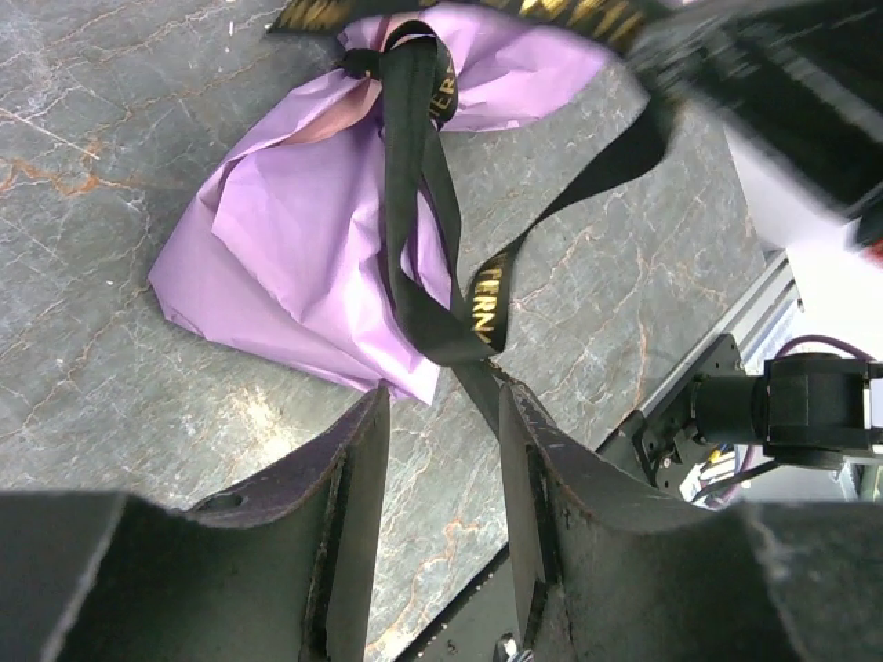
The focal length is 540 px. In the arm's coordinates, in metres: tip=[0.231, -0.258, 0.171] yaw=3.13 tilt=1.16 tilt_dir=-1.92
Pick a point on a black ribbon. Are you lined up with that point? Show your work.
Black ribbon: at (414, 207)
Where the gripper would land, going straight down: (262, 412)
Error right in the image ≈ 0.044 m
Error up in the image ≈ 0.096 m
Image right, in the arm's axes = (cos(yaw), sin(yaw)) = (cos(3.13), sin(3.13)) = (-1.000, 0.012)
Image up, in the arm's axes = (-sin(yaw), cos(yaw)) = (-0.012, -1.000)
Move = error right * image right + error up * image up = 0.044 * (-1.000, 0.012) + 0.096 * (-0.012, -1.000) = (-0.045, -0.095) m
New position = tip + move = (0.231, -0.258) + (-0.045, -0.095) = (0.186, -0.353) m
Distance to move = sqrt((-0.045)^2 + (-0.095)^2) = 0.105 m
Lined up (within 0.02 m)? 0.105 >= 0.02, so no
